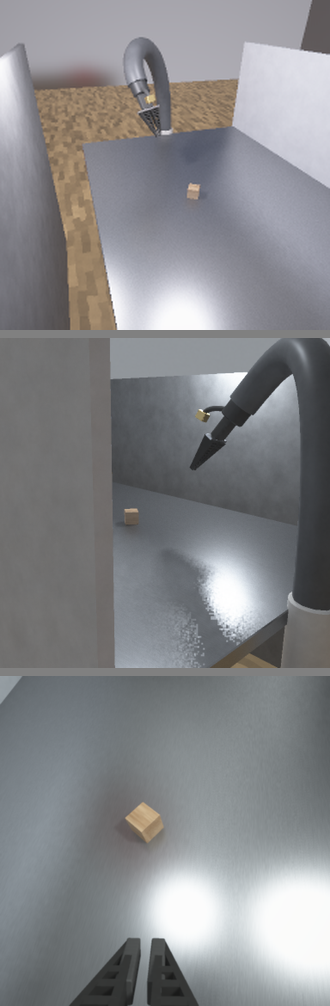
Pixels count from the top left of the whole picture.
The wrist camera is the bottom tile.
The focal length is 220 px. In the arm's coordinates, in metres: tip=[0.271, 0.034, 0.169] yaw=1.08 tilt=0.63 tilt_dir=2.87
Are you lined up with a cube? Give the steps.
Cube: at (145, 822)
Where the gripper would land if lowered vertically: (178, 948)
Error right in the image ≈ -0.042 m
Error up in the image ≈ 0.164 m
Image right, in the arm's axes = (cos(yaw), sin(yaw)) = (cos(1.08), sin(1.08)) = (0.471, 0.882)
Image up, in the arm's axes = (-sin(yaw), cos(yaw)) = (-0.882, 0.471)
Move = error right × image right + error up × image up = -0.042 × (0.471, 0.882) + 0.164 × (-0.882, 0.471) = (-0.164, 0.040) m
Goal = tip + move = (0.271, 0.034) + (-0.164, 0.040) = (0.107, 0.074) m
Distance to move = √((-0.164)² + 0.040²) = 0.169 m
Lined up (within 0.02 m)? 0.169 ≥ 0.02, so no
